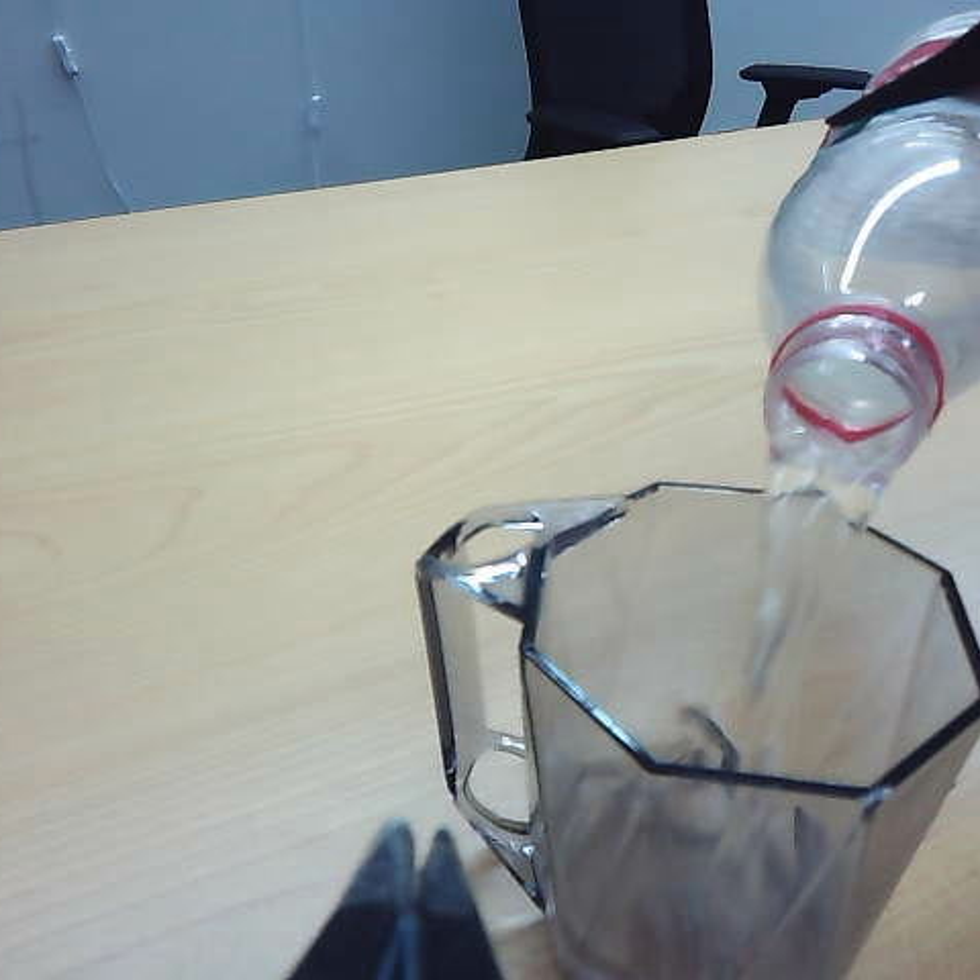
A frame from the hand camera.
How far left or right should I steer the arm to line up with the mug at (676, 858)? Right 0.036 metres.
